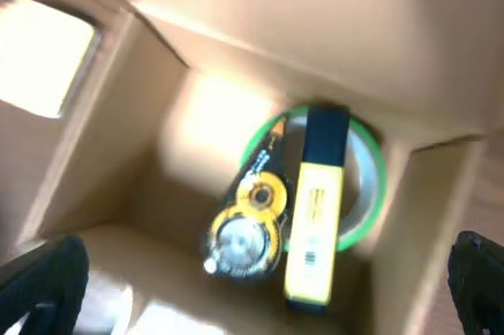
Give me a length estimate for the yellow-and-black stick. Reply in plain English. 11.5cm or so.
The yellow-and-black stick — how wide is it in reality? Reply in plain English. Close to 2.6cm.
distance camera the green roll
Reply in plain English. 22.9cm from the camera.
